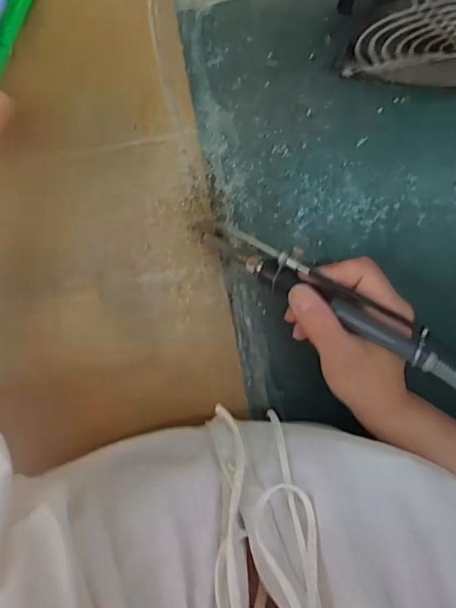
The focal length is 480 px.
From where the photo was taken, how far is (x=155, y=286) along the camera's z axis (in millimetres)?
378

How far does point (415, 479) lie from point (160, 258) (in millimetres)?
221

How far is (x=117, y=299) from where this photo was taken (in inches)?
14.91

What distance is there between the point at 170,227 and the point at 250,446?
0.168m

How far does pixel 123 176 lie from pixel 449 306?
10.65 inches

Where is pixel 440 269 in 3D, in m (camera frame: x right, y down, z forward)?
(0.160, -0.028, 0.379)

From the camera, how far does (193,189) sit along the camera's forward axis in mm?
366

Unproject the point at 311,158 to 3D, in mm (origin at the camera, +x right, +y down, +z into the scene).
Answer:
(65, -116, 371)

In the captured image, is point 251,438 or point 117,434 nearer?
point 251,438

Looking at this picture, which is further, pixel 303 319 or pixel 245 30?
pixel 245 30

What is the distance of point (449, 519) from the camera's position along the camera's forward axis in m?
0.268

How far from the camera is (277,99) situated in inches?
14.26

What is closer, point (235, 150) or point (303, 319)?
point (303, 319)

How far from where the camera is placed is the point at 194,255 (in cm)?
37.4

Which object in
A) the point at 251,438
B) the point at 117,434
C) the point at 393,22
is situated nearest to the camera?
the point at 393,22

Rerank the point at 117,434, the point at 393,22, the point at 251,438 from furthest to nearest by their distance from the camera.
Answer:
1. the point at 117,434
2. the point at 251,438
3. the point at 393,22

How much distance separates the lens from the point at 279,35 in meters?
0.354

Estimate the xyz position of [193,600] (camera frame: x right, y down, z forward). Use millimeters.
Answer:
(-17, 131, 235)

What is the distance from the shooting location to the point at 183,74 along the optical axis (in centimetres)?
35.1

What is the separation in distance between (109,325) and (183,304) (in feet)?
0.201

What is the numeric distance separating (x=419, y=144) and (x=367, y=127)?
0.138ft

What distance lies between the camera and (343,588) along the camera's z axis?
0.244m
